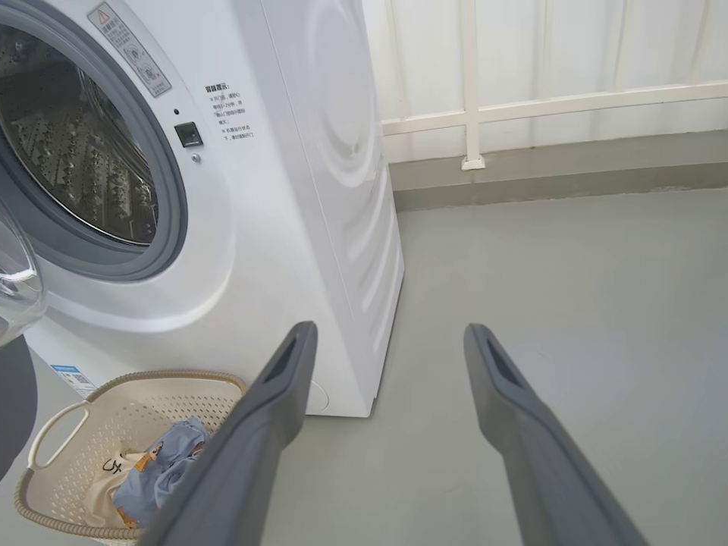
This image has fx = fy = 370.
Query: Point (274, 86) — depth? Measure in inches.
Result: 12.9 inches.
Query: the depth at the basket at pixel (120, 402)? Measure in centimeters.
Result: 58.7 centimeters.
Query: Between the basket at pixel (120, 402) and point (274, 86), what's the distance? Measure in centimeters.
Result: 53.8 centimeters.
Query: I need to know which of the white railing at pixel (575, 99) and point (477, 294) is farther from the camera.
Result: The white railing at pixel (575, 99).
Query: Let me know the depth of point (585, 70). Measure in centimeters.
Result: 96.6 centimeters.
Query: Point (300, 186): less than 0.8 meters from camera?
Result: Yes.
